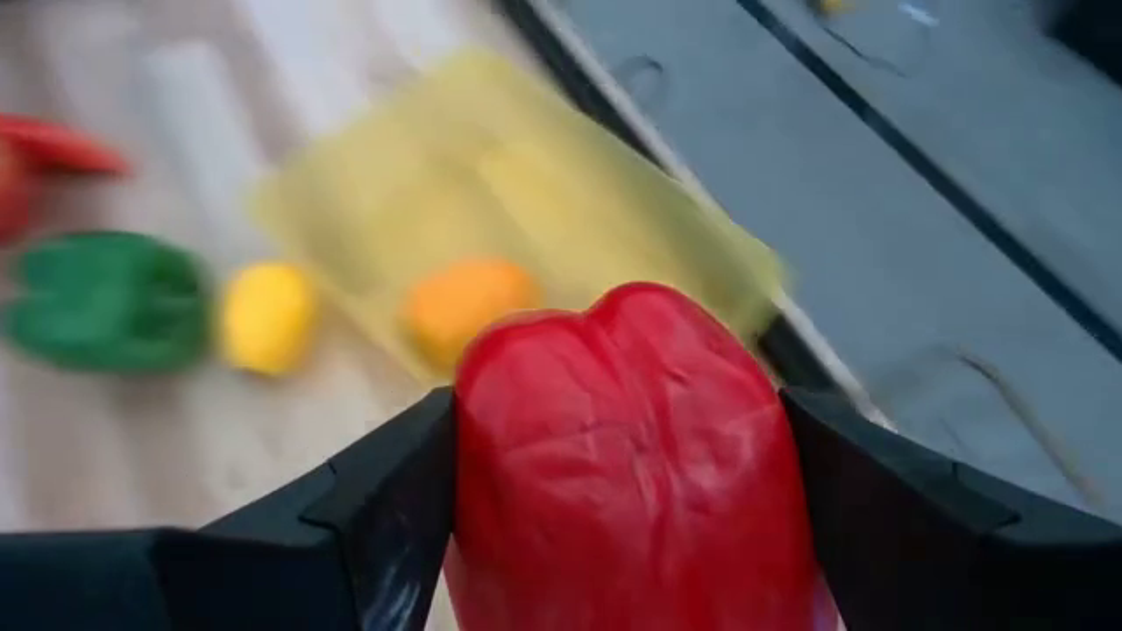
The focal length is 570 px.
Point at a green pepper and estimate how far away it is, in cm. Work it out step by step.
Location: (107, 314)
Opposite edges: (106, 232), (106, 370)
Size in the image = 370 - 232 = 138 px
Real size: about 7.0 cm
Depth = focal length * real size / size in the image = 570 * 7.0 / 138 = 28.9 cm
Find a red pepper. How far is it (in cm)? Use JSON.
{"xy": [633, 526], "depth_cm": 8.3}
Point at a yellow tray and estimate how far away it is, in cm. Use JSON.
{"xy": [474, 172], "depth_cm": 41.2}
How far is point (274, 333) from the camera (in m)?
0.305
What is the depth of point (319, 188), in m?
0.353
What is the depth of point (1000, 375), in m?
1.352
